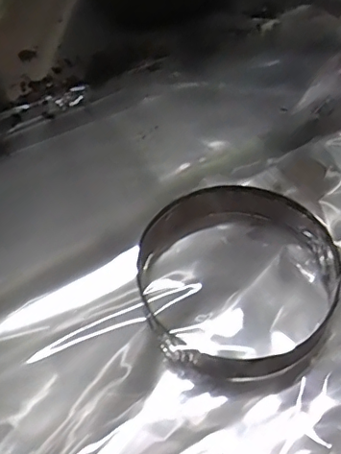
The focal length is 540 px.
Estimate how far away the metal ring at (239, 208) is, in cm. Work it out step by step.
Edge pixels: (136, 276), (340, 276)
Actual size ≈ 20.3 cm
Size in the image = 340 - 136 = 204 px
Depth = focal length · actual size / size in the image = 540 · 20.3 / 204 = 53.7 cm
